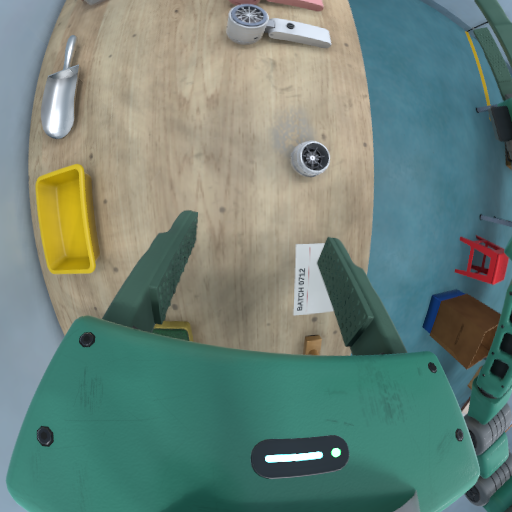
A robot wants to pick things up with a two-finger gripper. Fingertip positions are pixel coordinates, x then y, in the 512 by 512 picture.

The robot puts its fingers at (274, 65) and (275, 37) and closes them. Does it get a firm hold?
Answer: No

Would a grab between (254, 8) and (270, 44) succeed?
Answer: Yes

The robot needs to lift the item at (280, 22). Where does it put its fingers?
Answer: [[272, 16], [274, 40]]

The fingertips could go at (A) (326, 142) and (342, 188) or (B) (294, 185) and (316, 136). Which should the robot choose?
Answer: B

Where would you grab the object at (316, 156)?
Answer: [[295, 138], [317, 184]]

